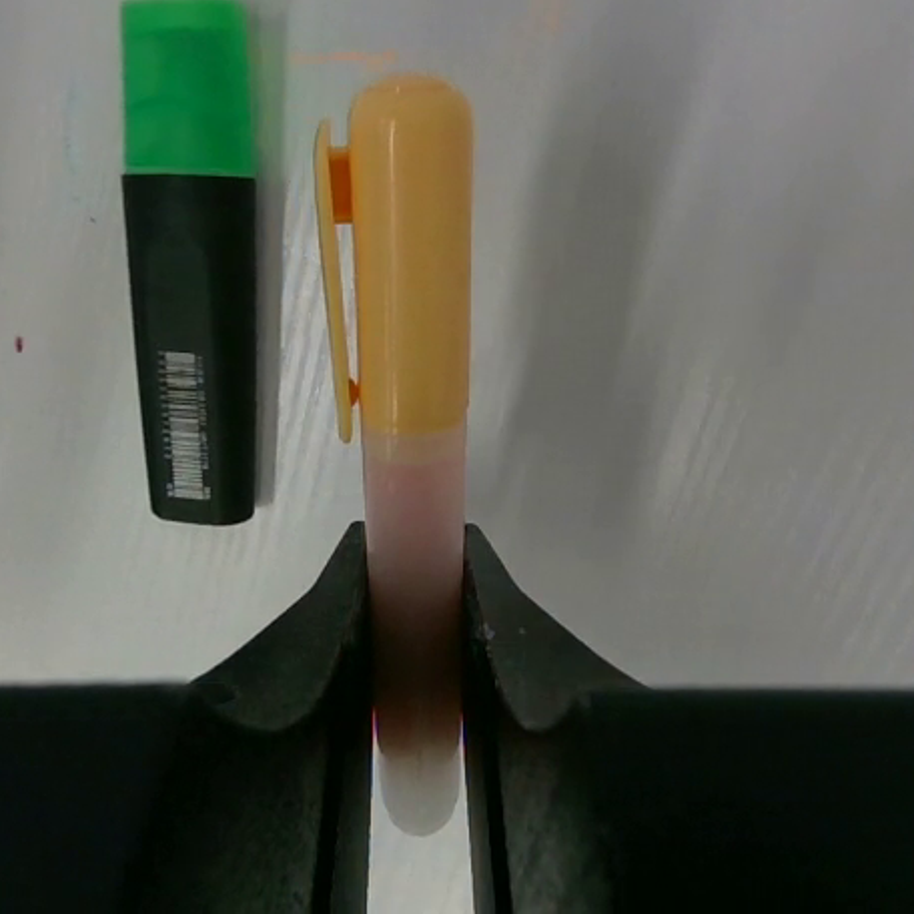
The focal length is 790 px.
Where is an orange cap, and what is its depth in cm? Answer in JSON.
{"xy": [397, 183], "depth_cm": 8.9}
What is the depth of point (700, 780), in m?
0.032
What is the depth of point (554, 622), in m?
0.097
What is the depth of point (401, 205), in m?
0.089
